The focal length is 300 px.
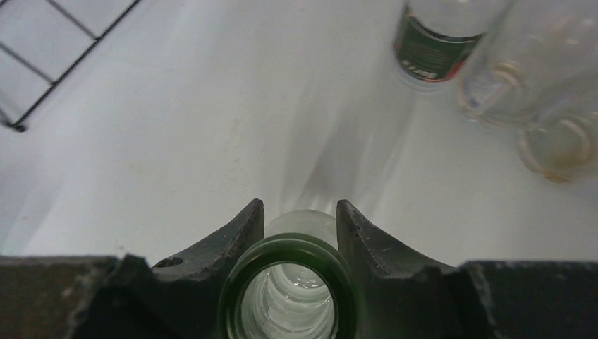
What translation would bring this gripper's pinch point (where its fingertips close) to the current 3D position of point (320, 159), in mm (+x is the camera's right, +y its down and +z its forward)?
(24, -30, 228)

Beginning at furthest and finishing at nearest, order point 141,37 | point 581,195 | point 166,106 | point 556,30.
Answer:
point 141,37
point 166,106
point 581,195
point 556,30

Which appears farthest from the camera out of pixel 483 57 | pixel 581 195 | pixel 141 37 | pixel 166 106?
pixel 141 37

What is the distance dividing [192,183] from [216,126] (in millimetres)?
81

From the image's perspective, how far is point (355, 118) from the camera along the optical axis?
386 mm

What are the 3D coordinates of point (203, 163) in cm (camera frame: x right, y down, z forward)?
(-12.7, -0.8, 39.1)

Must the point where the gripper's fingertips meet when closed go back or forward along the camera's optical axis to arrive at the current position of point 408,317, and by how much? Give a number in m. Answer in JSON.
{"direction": "back", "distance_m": 0.098}

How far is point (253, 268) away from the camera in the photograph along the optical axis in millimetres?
101

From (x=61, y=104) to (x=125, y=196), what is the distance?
180 mm

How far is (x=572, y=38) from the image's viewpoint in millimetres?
240

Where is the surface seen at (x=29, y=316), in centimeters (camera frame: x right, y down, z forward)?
(-2.8, 1.5, 3.1)

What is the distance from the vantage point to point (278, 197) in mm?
371

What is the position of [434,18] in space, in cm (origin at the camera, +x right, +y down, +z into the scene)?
(12.1, -13.8, 27.6)

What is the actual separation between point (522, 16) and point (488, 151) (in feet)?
0.512

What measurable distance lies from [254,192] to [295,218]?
2.42 inches

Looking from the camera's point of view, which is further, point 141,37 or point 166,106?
point 141,37

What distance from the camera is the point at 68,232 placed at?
387 mm

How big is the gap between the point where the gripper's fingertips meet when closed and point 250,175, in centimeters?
24.0

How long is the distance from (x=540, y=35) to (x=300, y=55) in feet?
0.868

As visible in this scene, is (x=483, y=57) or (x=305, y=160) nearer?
(x=483, y=57)

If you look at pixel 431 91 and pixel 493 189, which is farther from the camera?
pixel 431 91

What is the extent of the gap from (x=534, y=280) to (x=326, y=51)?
0.418m

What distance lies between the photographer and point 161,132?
1.338 ft

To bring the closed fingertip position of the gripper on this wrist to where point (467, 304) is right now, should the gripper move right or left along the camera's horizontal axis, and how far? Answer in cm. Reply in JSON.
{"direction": "right", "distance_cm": 1.9}

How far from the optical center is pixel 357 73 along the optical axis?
0.401 meters

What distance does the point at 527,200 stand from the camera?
341 millimetres

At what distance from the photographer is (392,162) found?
1.206ft
